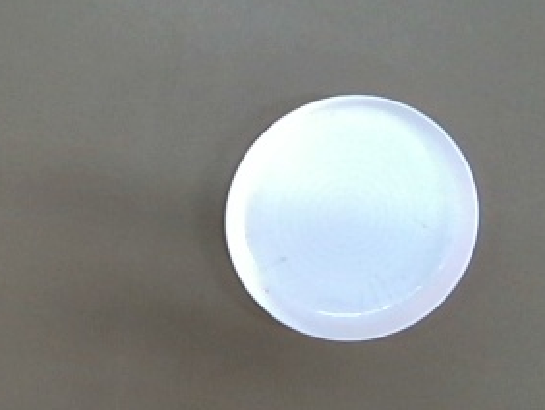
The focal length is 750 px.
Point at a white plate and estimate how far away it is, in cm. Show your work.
Position in the image: (352, 205)
Endpoints: (227, 217), (478, 217)
Size in pixels = 478 − 227 = 251 px
Physical size ≈ 18.5 cm
Depth = focal length × physical size ÷ size in pixels = 750 × 18.5 ÷ 251 = 55.3 cm
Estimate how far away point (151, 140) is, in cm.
56.5
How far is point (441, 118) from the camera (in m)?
0.549
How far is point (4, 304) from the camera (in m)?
0.599
